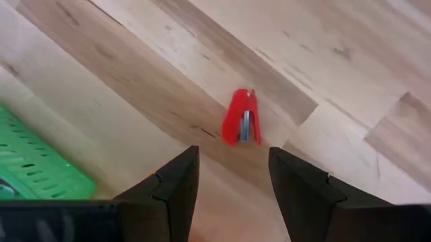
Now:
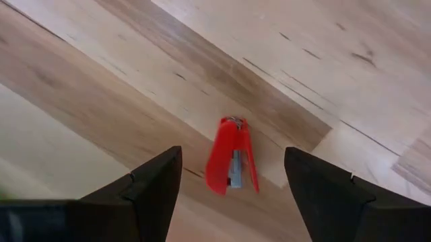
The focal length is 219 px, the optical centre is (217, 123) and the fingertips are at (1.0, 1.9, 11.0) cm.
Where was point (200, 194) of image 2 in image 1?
[215, 153]
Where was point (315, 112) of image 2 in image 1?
[306, 91]
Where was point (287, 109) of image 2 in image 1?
[284, 87]
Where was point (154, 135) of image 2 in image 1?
[181, 101]
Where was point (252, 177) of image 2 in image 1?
[256, 139]
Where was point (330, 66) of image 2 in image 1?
[318, 57]
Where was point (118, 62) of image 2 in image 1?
[161, 44]
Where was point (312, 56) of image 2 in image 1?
[306, 50]
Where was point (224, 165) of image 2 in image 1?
[236, 124]
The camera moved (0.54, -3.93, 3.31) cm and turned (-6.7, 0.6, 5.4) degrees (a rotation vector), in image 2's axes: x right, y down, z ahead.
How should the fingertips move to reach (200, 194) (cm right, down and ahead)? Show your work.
In image 1: (215, 153)
Lens distortion: small
Without the rotation = (215, 153) rotated by (6.7, -0.6, -5.4) degrees = (214, 127)
Shift in y = 127 - 194 = -67 px
Pixels from centre = 127 - 123 = 4 px
Depth = (focal length * move down - pixels from centre * move ahead) / shift = (219 * (-3.93) - 4 * 3.31) / (-67) = (-860.67 - 13.24) / (-67) = -873.91 / (-67) = 13.0 cm
Right of the camera = (x - centre x) * depth / focal length = (200 - 217) * 13.0 / 219 = -1.0 cm
Down from the camera = (y - centre y) * depth / focal length = (194 - 123) * 13.0 / 219 = 4.2 cm
From the fingertips = (right, down, depth) - fingertips = (-1.0, 4.2, 13.0) - (1.0, 1.9, 11.0) = (-2.0, 2.3, 2.0) cm
Between the fingers? no
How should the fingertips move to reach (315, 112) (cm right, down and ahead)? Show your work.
In image 1: (306, 91)
Lens distortion: small
Without the rotation = (306, 91) rotated by (6.7, -0.6, -5.4) degrees = (301, 56)
Shift in y = 56 - 112 = -56 px
Pixels from centre = 56 - 123 = -67 px
Depth = (focal length * move down - pixels from centre * move ahead) / shift = (219 * (-3.93) - (-67) * 3.31) / (-56) = (-860.67 - (-221.77)) / (-56) = -638.9 / (-56) = 11.4 cm
Right of the camera = (x - centre x) * depth / focal length = (315 - 217) * 11.4 / 219 = 5.1 cm
Down from the camera = (y - centre y) * depth / focal length = (112 - 123) * 11.4 / 219 = -0.6 cm
From the fingertips = (right, down, depth) - fingertips = (5.1, -0.6, 11.4) - (1.0, 1.9, 11.0) = (4.1, -2.5, 0.4) cm
Between the fingers? no
